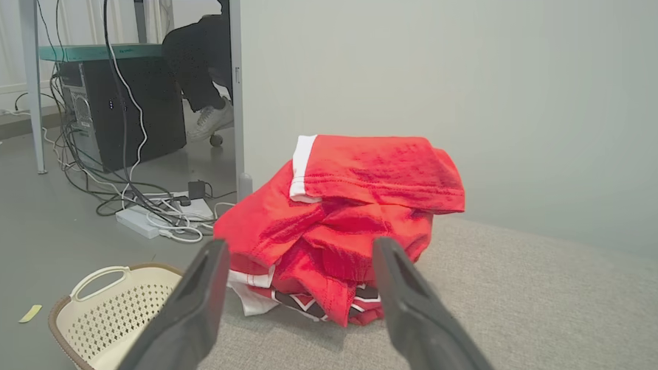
Query: I need to know which of the point at (262,253) and the point at (537,164) is farther from the camera.
Result: the point at (537,164)
